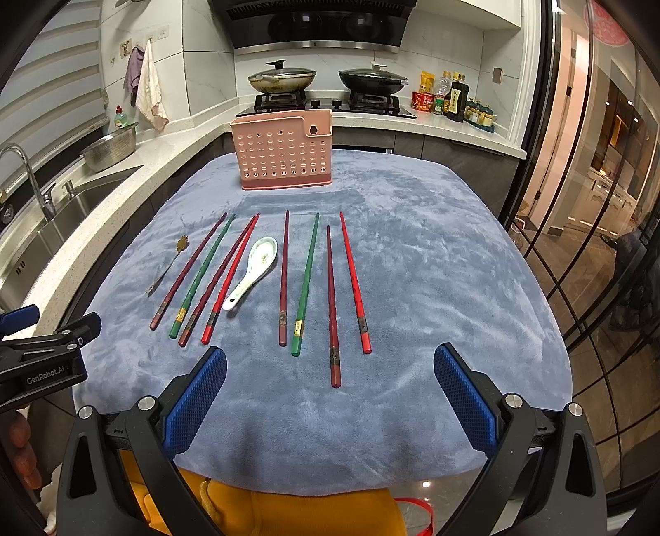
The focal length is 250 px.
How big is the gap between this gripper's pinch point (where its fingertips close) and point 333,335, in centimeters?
12.3

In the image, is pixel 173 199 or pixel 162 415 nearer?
pixel 162 415

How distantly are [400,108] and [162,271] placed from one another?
121.6cm

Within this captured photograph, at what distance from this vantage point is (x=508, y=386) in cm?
19.9

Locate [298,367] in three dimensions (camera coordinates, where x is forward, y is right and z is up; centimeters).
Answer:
(22.7, -3.0, -8.5)

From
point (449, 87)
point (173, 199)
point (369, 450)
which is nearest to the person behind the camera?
point (369, 450)

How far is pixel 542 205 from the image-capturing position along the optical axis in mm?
1730

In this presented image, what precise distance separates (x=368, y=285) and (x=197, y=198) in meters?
0.405

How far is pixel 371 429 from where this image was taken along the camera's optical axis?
18.1 cm

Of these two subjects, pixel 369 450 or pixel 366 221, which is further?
pixel 366 221

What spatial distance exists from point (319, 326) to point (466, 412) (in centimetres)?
19.7

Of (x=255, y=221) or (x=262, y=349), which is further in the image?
(x=255, y=221)

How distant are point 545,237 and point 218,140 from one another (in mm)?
2635

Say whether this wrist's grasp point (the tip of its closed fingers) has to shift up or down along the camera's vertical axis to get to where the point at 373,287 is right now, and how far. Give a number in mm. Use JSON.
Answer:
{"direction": "up", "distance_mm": 25}

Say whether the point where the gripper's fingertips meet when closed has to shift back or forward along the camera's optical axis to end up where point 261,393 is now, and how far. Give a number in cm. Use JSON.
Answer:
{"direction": "forward", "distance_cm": 7.5}

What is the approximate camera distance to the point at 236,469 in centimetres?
15.1

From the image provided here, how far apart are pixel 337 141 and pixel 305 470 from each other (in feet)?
3.292

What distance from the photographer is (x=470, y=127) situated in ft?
3.181

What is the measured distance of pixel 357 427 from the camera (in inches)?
7.22

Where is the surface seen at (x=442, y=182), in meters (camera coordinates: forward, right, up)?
(0.508, 0.249, 0.212)

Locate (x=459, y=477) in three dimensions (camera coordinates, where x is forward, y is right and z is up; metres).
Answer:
(0.143, 0.107, -0.167)

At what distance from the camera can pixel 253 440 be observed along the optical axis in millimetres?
171

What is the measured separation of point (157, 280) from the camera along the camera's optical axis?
298mm

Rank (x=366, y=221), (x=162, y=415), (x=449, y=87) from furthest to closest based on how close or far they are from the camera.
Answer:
(x=449, y=87) → (x=366, y=221) → (x=162, y=415)

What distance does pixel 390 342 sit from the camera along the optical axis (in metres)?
0.246

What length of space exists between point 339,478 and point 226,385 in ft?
0.427

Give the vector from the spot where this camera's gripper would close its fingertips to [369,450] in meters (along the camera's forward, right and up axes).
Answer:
(0.039, 0.029, -0.101)
